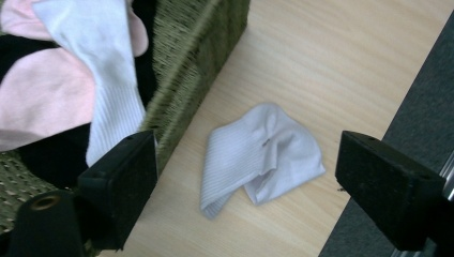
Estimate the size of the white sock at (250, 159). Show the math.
Physical size ≈ 12.2 cm
Endpoints: (201, 185), (307, 130)
Apparent size = √((307 - 201)² + (185 - 130)²) = 119 px
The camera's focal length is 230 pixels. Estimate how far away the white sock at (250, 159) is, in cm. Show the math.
Distance = focal length × physical size / apparent size = 230 × 12.2 / 119 = 23.6 cm
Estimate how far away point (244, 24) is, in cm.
24.0
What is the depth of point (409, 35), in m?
0.249
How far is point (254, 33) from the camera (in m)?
0.255
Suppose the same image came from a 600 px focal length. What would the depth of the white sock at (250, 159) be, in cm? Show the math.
Distance = focal length × physical size / apparent size = 600 × 12.2 / 119 = 61.5 cm
